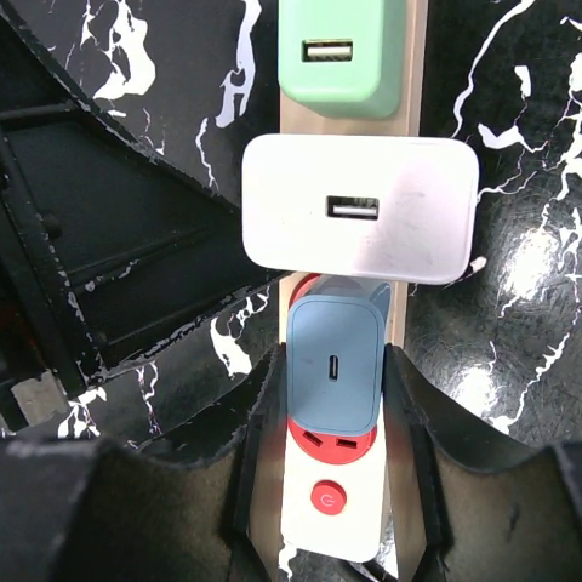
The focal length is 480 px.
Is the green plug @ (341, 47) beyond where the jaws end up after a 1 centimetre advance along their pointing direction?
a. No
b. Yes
b. Yes
